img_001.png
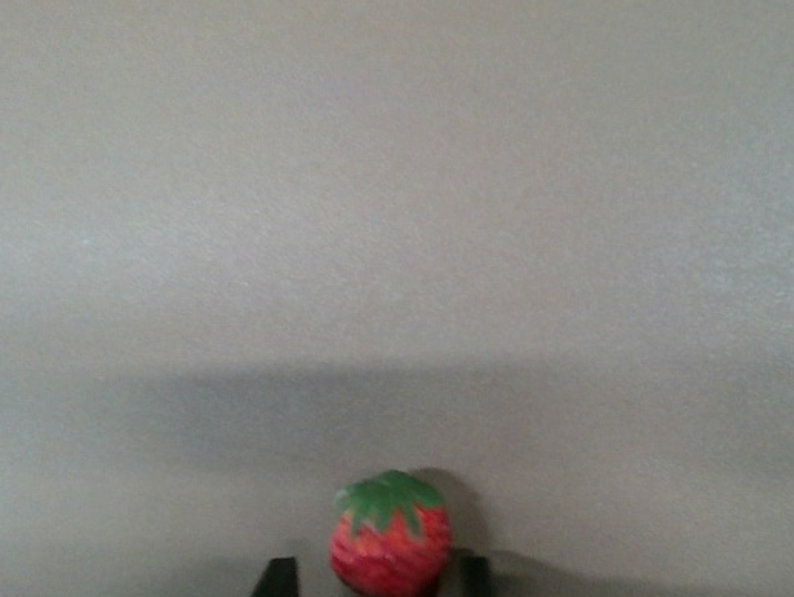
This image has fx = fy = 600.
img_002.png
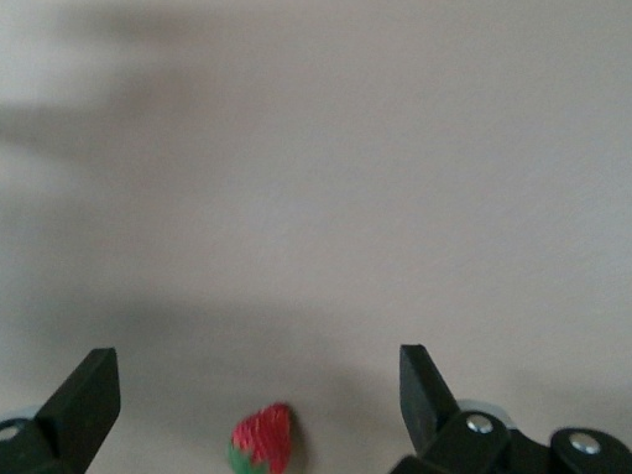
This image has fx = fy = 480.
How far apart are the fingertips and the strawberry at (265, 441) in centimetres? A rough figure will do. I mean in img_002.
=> About 9 centimetres.
